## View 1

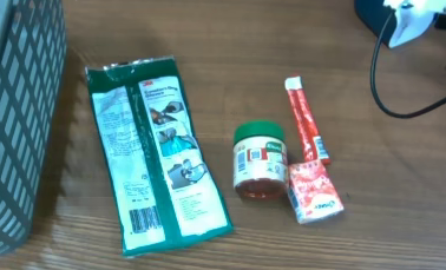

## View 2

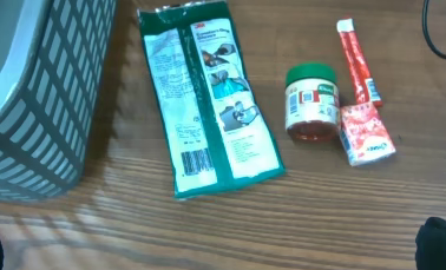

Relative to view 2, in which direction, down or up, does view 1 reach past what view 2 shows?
up
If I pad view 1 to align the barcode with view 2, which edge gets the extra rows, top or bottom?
bottom
